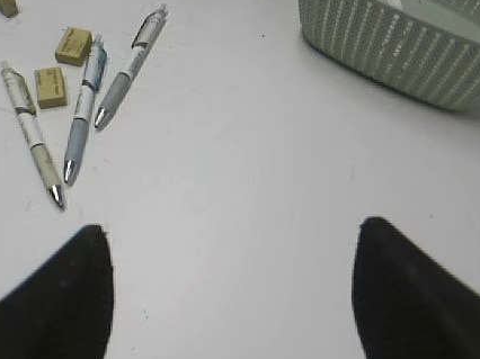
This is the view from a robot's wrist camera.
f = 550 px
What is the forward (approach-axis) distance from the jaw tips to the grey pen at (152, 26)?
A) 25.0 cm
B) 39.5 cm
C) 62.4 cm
B
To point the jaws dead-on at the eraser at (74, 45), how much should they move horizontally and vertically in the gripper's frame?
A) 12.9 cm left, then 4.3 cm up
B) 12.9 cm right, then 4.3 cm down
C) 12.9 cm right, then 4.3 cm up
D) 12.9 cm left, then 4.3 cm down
D
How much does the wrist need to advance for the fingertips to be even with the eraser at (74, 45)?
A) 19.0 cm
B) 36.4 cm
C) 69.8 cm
B
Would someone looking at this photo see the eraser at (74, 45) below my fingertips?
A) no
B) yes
A
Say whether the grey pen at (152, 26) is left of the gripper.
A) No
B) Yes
B
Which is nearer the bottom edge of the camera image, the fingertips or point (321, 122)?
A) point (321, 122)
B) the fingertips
B
